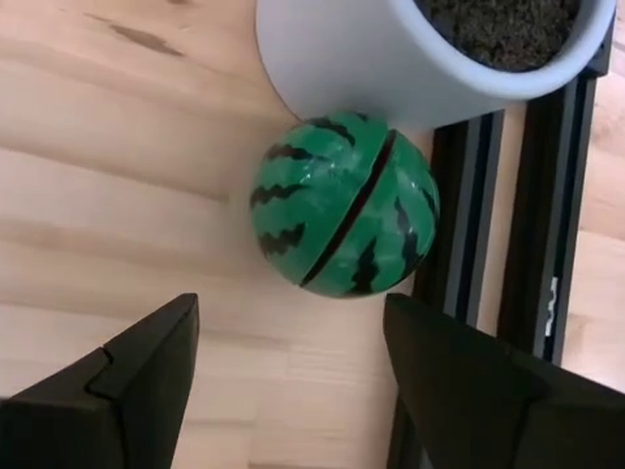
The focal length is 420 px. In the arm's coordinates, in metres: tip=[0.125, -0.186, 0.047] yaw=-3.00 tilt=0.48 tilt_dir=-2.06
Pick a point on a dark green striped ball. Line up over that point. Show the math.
Dark green striped ball: pixel (343, 205)
Spot straight below the gripper: (241, 289)
Error right in the picture ≈ 0.015 m
Error up in the picture ≈ 0.028 m
Picture right, in the arm's axes = (cos(yaw), sin(yaw)) = (cos(-3.00), sin(-3.00)) = (-0.990, -0.141)
Picture up, in the arm's axes = (-sin(yaw), cos(yaw)) = (0.141, -0.990)
Move = error right × picture right + error up × picture up = 0.015 × (-0.990, -0.141) + 0.028 × (0.141, -0.990) = (-0.011, -0.030) m
Goal = tip + move = (0.125, -0.186) + (-0.011, -0.030) = (0.114, -0.216) m
Length of the move = √((-0.011)² + (-0.030)²) = 0.032 m
Lined up to begin with (within 0.02 m)? 0.032 ≥ 0.02, so no
